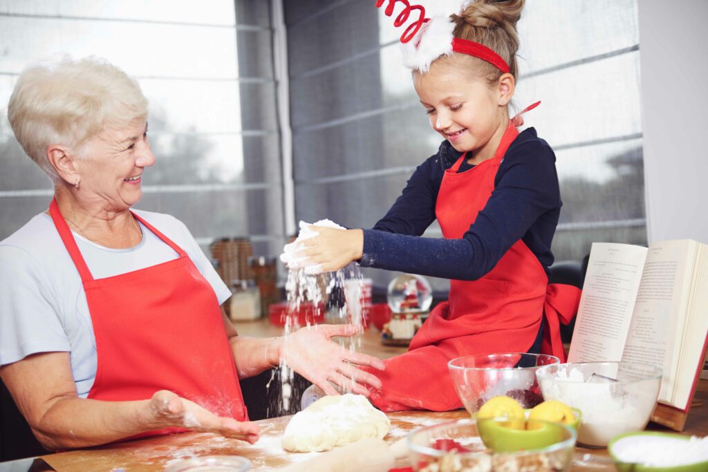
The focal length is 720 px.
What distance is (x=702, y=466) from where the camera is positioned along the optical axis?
743 millimetres

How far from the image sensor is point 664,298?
1053 mm

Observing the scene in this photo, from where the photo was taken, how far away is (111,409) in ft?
3.59

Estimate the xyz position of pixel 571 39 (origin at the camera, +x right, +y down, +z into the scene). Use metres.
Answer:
(0.76, -0.69, 2.54)

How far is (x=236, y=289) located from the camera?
3.55 meters

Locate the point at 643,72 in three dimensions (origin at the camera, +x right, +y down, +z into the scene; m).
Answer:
(0.90, -0.51, 2.25)

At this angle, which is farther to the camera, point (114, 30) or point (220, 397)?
point (114, 30)

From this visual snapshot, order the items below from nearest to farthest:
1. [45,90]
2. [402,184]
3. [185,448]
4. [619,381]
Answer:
[619,381]
[185,448]
[45,90]
[402,184]

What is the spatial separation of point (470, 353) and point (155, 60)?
3.23m

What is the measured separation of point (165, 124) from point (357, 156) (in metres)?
1.10

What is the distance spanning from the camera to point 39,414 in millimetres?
1168

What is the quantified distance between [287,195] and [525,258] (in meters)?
3.21

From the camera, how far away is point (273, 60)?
439cm

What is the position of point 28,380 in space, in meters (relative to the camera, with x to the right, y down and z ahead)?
(-0.54, 0.24, 1.19)

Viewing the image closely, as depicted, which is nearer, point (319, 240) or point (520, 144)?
point (319, 240)

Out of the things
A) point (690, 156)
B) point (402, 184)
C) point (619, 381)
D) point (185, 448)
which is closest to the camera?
point (619, 381)

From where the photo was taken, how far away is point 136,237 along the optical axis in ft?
4.76

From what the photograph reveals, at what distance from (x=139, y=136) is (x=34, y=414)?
21.2 inches

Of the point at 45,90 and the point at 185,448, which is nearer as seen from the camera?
the point at 185,448

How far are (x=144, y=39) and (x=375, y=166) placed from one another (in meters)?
1.47

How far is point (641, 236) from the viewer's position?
2369mm

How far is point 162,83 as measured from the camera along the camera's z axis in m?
4.02

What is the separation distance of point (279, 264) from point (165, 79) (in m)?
1.25
